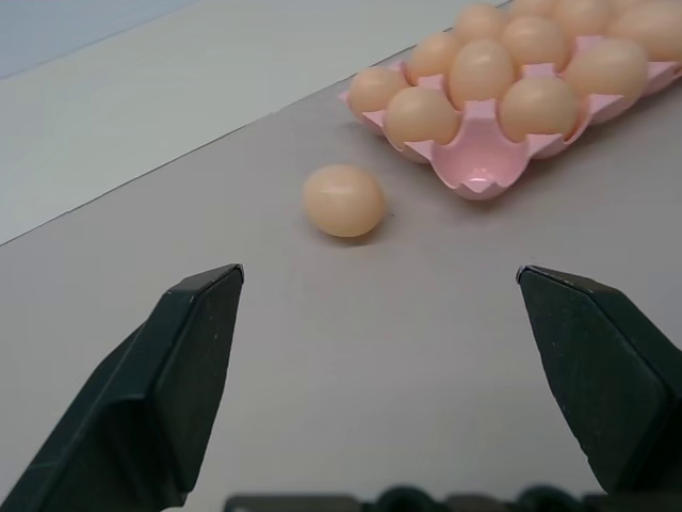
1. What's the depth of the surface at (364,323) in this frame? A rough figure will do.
about 191 mm
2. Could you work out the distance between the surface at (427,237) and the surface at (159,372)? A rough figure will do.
about 177 mm
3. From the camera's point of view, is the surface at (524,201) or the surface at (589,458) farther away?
the surface at (524,201)
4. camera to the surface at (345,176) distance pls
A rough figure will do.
about 214 mm
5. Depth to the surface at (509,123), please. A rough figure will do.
about 233 mm
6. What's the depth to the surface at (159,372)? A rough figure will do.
about 61 mm
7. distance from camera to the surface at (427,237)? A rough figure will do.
about 220 mm
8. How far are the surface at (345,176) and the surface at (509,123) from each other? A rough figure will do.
about 99 mm
